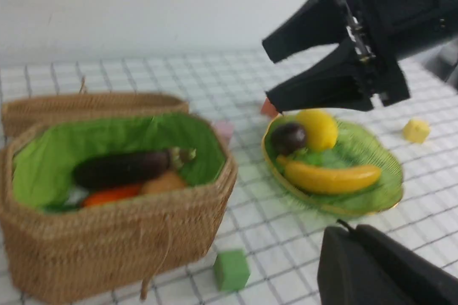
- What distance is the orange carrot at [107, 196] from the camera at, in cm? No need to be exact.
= 52
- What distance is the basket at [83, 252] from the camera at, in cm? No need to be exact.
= 40
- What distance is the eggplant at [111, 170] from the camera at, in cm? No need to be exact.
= 51
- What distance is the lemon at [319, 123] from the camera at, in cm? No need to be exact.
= 69
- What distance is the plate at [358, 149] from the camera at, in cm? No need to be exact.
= 73
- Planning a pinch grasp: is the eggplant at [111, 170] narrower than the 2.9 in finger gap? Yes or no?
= Yes
